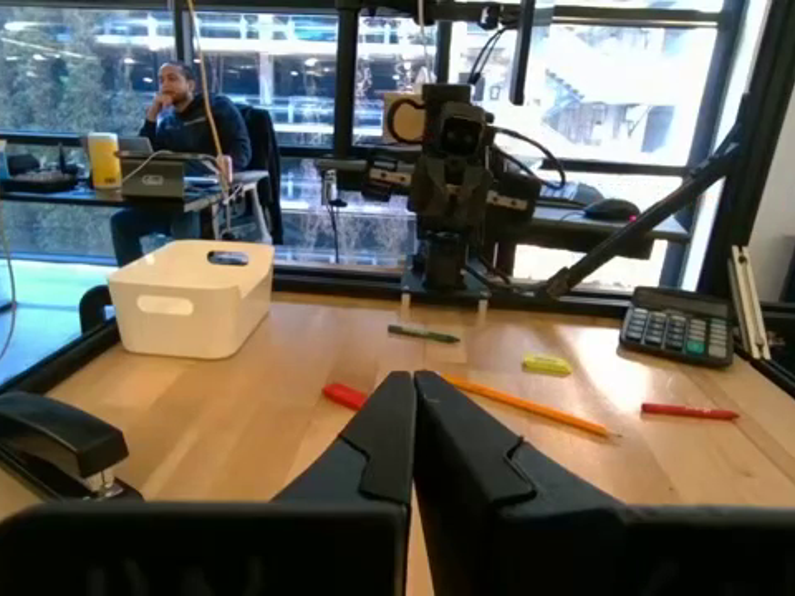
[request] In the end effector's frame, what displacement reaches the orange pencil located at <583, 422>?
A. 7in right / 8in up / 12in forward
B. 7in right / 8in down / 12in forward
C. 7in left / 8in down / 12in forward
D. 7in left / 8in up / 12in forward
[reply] B
